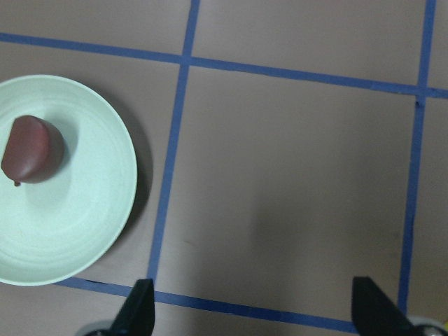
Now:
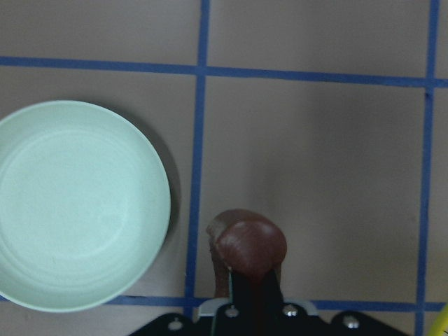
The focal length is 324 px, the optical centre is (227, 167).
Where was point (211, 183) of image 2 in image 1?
[184, 173]
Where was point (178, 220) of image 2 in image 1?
[146, 207]
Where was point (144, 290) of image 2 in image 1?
[105, 276]
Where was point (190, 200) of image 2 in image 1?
[161, 188]
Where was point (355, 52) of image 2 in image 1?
[345, 54]
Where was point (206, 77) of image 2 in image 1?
[190, 67]
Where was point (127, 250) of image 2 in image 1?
[92, 231]
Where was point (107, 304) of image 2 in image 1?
[65, 285]
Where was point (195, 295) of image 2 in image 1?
[155, 287]
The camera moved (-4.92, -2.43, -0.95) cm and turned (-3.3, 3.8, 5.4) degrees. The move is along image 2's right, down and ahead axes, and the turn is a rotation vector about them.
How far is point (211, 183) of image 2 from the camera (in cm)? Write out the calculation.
Same point in image 1: (184, 173)
Lens distortion: small
With the camera's turn undone = (184, 173) rotated by (3.3, -3.8, -5.4) degrees = (162, 159)
Parallax in x = 162 − 211 = -49 px
Pixels from centre = 162 − 227 = -65 px
Depth = (focal length × move right − pixels from centre × move ahead) / parallax = (324 × (-4.92) − (-65) × (-0.95)) / (-49) = (-1594.08 − 61.75) / (-49) = -1655.83 / (-49) = 33.8 cm
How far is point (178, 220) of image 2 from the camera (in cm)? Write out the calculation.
Same point in image 1: (146, 207)
Lens distortion: small
With the camera's turn undone = (146, 207) rotated by (3.3, -3.8, -5.4) degrees = (127, 197)
Parallax in x = 127 − 178 = -51 px
Pixels from centre = 127 − 227 = -100 px
Depth = (focal length × move right − pixels from centre × move ahead) / parallax = (324 × (-4.92) − (-100) × (-0.95)) / (-51) = (-1594.08 − 95) / (-51) = -1689.08 / (-51) = 33.1 cm
